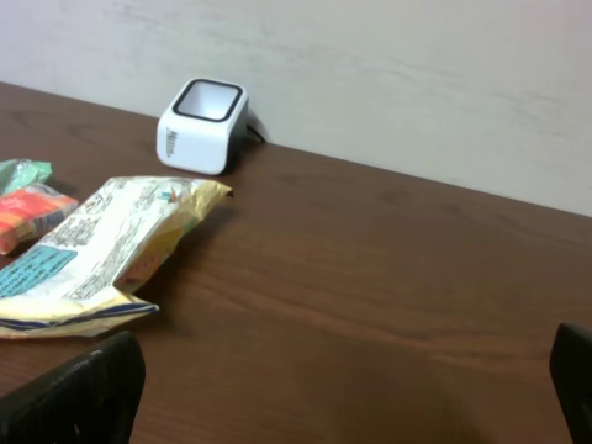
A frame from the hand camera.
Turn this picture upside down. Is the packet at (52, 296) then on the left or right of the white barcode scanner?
right
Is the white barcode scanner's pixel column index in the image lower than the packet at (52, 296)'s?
no
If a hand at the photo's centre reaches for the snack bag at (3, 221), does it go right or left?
left
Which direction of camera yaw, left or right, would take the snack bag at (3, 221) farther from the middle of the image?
right
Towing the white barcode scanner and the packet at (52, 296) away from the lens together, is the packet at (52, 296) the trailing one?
yes
